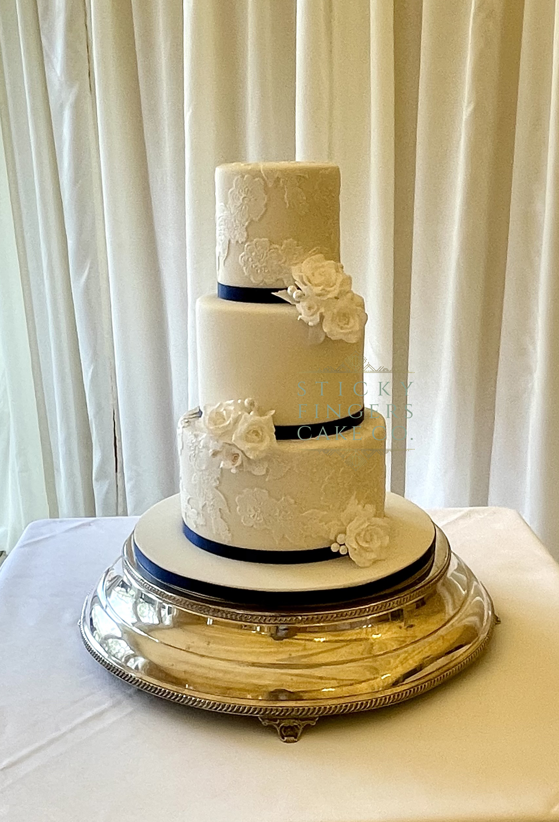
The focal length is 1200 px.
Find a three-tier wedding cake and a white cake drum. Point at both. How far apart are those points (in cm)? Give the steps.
Three-tier wedding cake: pixel (282, 416), depth ~ 142.1 cm
White cake drum: pixel (279, 579), depth ~ 138.2 cm
Difference across the image ~ 18.9 cm
Depth difference = 142.1 - 138.2 = 3.9 cm
Distance = sqrt(difference across the image**2 + depth difference**2) = sqrt(18.9**2 + 3.9**2) = 19.3 cm
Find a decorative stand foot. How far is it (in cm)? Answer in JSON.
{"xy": [288, 727], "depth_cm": 129.6}
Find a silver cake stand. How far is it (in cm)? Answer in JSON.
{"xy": [287, 644], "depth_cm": 133.0}
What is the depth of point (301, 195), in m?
1.390
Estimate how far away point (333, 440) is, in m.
1.424
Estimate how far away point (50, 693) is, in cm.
137.0
